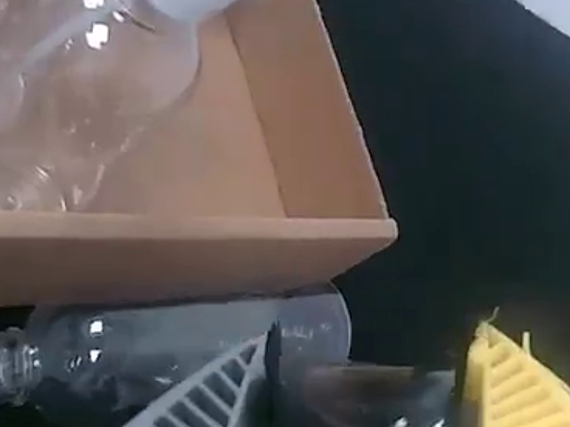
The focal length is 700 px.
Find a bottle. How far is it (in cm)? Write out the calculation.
Pixel: (85, 364)
Edges: (114, 308), (119, 410)
Span in the image = √((119 - 114)² + (410 - 308)²) = 102 px
Physical span ≈ 3.2 cm
Distance = focal length × physical span / span in the image = 700 × 3.2 / 102 = 22.0 cm
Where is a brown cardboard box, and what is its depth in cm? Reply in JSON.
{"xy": [254, 194], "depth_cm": 28.4}
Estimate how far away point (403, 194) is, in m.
0.352
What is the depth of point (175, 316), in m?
0.230
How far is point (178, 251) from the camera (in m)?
0.197
